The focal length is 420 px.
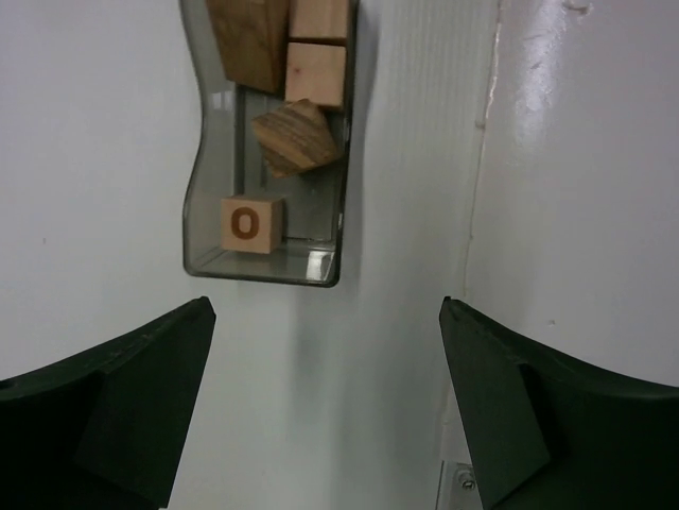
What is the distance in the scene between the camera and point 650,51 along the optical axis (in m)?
0.22

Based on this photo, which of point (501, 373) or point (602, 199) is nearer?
point (501, 373)

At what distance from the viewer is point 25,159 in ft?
0.88

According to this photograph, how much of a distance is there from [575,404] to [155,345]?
0.303 ft

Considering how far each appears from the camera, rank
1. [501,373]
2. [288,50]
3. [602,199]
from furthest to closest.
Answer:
[602,199] > [288,50] > [501,373]

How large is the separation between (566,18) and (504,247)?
0.420ft

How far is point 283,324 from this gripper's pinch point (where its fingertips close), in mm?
138

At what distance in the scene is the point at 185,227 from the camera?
0.26 metres

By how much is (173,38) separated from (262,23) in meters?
0.09

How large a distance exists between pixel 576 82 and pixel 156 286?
0.29 meters

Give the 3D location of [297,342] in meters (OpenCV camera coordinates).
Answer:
(-0.031, 0.059, 0.282)

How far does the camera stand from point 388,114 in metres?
0.24

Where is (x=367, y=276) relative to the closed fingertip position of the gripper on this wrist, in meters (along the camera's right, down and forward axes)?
(0.022, -0.005, 0.119)

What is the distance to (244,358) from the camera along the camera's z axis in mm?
288

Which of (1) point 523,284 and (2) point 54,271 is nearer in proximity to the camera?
(1) point 523,284

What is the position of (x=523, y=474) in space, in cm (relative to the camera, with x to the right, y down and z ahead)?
(3.6, 4.4, 8.3)

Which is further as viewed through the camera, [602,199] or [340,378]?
[340,378]

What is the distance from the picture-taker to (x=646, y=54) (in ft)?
0.73

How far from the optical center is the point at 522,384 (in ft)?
0.27

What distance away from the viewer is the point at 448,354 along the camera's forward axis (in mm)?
141

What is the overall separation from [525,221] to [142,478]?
229mm

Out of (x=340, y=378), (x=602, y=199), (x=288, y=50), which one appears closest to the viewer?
(x=288, y=50)

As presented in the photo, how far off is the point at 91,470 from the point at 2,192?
28.0 cm

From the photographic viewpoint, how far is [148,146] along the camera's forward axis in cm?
26.0

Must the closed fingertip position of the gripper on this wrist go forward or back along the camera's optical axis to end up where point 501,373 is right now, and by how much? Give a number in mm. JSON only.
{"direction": "back", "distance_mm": 56}

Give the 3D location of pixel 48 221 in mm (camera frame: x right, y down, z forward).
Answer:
(-199, -23, 277)

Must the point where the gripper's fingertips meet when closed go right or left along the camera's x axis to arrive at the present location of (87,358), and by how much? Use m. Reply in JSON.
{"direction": "left", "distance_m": 0.050}
